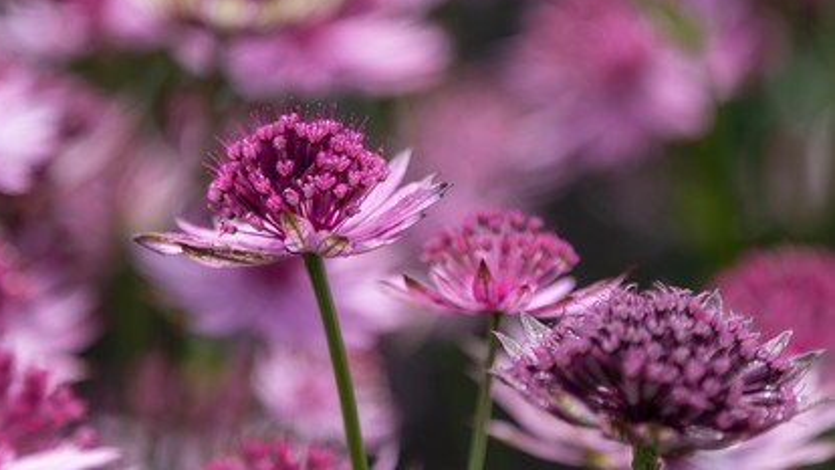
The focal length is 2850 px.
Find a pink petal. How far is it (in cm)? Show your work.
Position in the image: (212, 249)
Edges: (134, 239), (289, 255)
Size in the image = √((289 − 134)² + (255 − 239)²) = 156 px
True size ≈ 1.5 cm
Depth = focal length × true size / size in the image = 2850 × 1.5 / 156 = 27.4 cm
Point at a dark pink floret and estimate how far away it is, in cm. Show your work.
Position in the image: (662, 370)
Edges: (517, 358), (799, 386)
Size in the image = √((799 − 517)² + (386 − 358)²) = 283 px
True size ≈ 2.7 cm
Depth = focal length × true size / size in the image = 2850 × 2.7 / 283 = 27.2 cm
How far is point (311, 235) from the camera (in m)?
0.277
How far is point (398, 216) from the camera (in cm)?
27.9
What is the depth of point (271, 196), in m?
0.281
